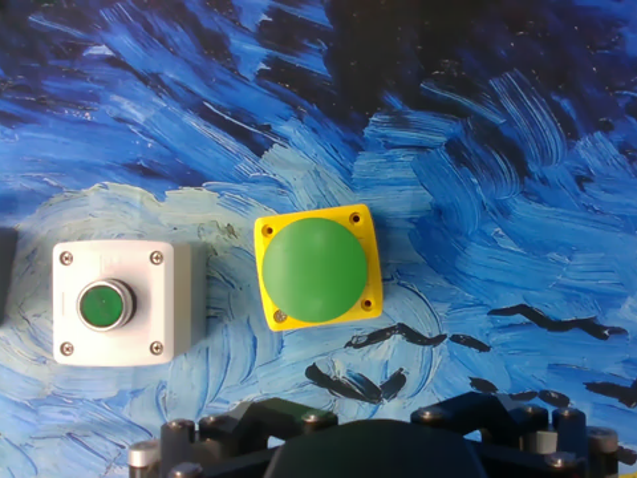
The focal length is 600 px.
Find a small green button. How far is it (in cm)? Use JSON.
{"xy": [315, 259], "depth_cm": 33.9}
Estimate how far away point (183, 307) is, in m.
0.371
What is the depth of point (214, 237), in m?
0.423
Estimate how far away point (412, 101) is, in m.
0.426
